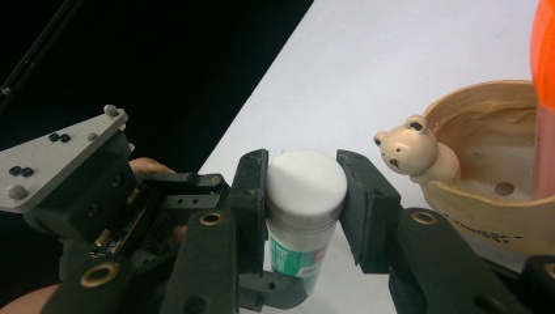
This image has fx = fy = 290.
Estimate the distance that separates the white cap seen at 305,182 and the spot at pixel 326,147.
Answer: About 24.1 cm, straight-line.
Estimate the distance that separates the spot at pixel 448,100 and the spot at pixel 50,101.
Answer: About 115.8 cm, straight-line.
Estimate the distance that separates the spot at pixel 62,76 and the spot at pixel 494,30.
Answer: About 115.2 cm, straight-line.
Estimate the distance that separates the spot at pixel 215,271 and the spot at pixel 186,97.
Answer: About 120.3 cm, straight-line.
